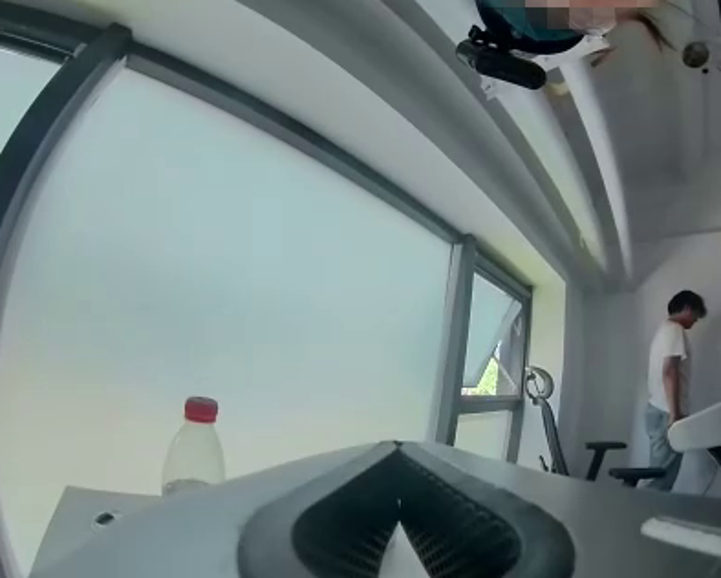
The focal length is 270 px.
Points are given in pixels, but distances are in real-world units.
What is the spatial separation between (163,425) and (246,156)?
0.829 metres

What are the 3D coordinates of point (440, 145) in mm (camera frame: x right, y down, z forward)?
(261, -498, 871)

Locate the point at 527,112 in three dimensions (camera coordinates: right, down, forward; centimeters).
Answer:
(57.9, -65.4, 80.2)

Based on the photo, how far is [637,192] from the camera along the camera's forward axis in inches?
77.06

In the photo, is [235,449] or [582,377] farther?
[582,377]

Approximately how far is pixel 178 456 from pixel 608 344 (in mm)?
2936

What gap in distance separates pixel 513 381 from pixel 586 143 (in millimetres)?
1555

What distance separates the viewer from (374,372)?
104.9 centimetres

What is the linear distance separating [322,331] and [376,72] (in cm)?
84.6

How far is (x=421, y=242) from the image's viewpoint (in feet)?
4.269

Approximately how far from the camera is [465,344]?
4.124 feet

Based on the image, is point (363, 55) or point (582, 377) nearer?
point (363, 55)

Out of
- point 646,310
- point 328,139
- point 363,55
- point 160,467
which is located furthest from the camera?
point 646,310

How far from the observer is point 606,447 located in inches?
39.96

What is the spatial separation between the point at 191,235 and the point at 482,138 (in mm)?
1134

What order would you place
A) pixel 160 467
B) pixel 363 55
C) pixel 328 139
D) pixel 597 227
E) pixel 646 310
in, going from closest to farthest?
1. pixel 160 467
2. pixel 363 55
3. pixel 328 139
4. pixel 597 227
5. pixel 646 310

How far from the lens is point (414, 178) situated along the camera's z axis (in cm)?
105.3

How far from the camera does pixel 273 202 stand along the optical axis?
888 millimetres

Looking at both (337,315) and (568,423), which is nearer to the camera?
(337,315)

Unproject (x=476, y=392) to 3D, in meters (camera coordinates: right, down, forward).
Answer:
(0.822, 0.740, 1.776)

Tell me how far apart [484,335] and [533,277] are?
538 mm

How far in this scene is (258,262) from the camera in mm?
841

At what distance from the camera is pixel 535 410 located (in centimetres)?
152.8
